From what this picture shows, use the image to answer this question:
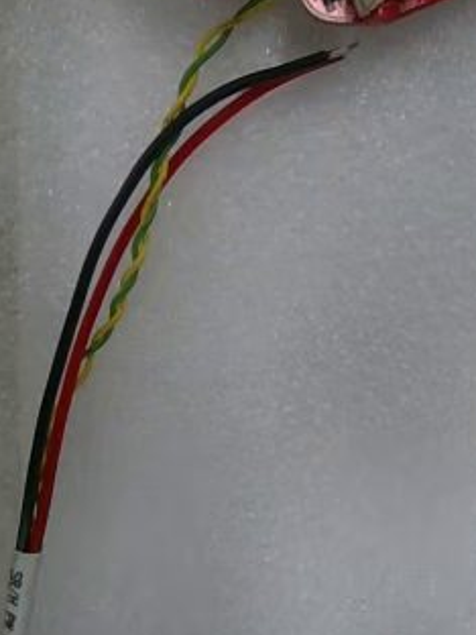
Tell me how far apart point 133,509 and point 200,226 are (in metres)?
0.048

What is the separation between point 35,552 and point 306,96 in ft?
0.282

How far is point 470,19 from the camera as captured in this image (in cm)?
12.0

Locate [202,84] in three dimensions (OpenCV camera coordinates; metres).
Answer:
(-0.005, -0.036, 0.125)

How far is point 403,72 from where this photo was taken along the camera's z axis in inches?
4.80

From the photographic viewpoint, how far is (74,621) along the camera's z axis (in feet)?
0.457

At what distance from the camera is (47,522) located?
0.448 feet

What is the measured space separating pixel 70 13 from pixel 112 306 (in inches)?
1.83

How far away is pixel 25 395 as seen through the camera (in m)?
0.135

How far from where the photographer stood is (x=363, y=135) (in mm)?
124

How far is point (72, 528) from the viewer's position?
0.137m

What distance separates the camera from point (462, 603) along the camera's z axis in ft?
0.432

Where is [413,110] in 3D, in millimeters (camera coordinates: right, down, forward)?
(27, -32, 123)

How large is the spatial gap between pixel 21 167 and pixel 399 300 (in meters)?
0.064

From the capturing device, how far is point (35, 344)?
134mm

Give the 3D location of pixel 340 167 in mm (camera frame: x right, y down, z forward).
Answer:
(16, -23, 125)

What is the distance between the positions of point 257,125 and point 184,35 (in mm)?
18

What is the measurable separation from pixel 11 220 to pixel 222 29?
4.5cm
